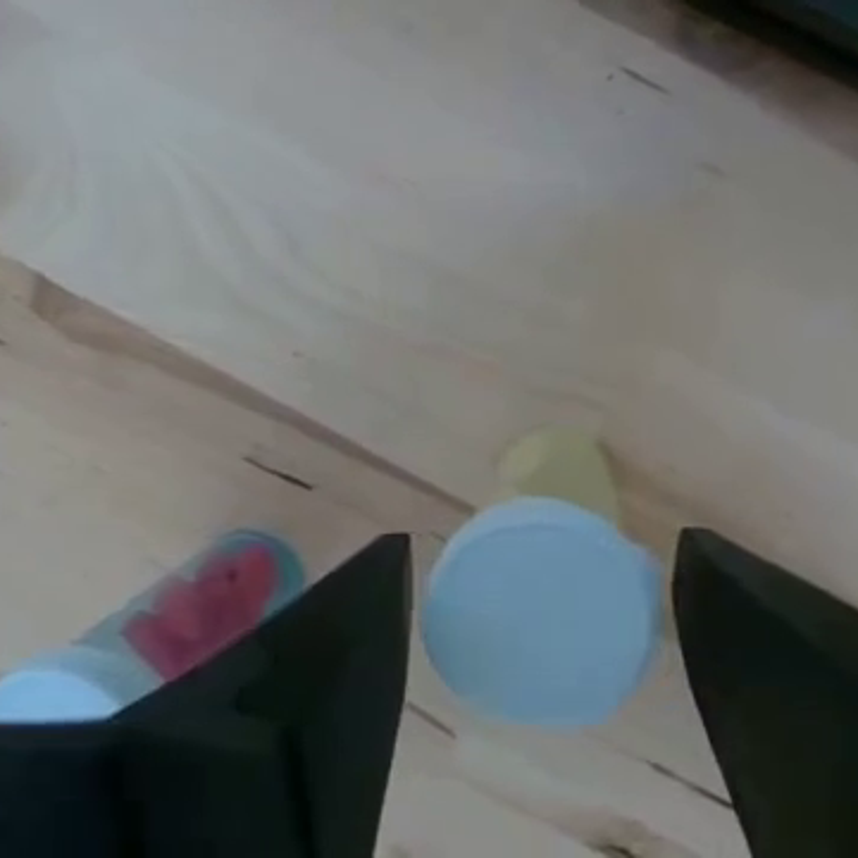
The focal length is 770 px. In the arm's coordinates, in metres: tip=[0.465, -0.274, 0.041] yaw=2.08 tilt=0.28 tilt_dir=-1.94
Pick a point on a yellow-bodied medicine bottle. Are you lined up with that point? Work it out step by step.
Yellow-bodied medicine bottle: pixel (542, 606)
Spot straight below the gripper: (542, 563)
Gap right in the picture ≈ 0.003 m
Gap up in the picture ≈ 0.003 m
Picture right, in the arm's axes = (cos(yaw), sin(yaw)) = (cos(2.08), sin(2.08)) = (-0.487, 0.873)
Picture up, in the arm's axes = (-sin(yaw), cos(yaw)) = (-0.873, -0.487)
Move = gap right × picture right + gap up × picture up = 0.003 × (-0.487, 0.873) + 0.003 × (-0.873, -0.487) = (-0.004, 0.001) m
Goal = tip + move = (0.465, -0.274) + (-0.004, 0.001) = (0.461, -0.273) m
Length of the move = √((-0.004)² + 0.001²) = 0.004 m
Lined up (within 0.02 m)? 0.004 < 0.02, so yes
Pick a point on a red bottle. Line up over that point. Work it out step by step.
Red bottle: pixel (168, 625)
Spot straight below the gripper: (542, 563)
Gap right in the picture ≈ -0.054 m
Gap up in the picture ≈ -0.010 m
Picture right, in the arm's axes = (cos(yaw), sin(yaw)) = (cos(2.08), sin(2.08)) = (-0.487, 0.873)
Picture up, in the arm's axes = (-sin(yaw), cos(yaw)) = (-0.873, -0.487)
Move = gap right × picture right + gap up × picture up = -0.054 × (-0.487, 0.873) + (-0.010) × (-0.873, -0.487) = (0.035, -0.042) m
Goal = tip + move = (0.465, -0.274) + (0.035, -0.042) = (0.500, -0.316) m
Length of the move = √(0.035² + (-0.042)²) = 0.055 m
Lined up to begin with (within 0.02 m)? 0.055 ≥ 0.02, so no
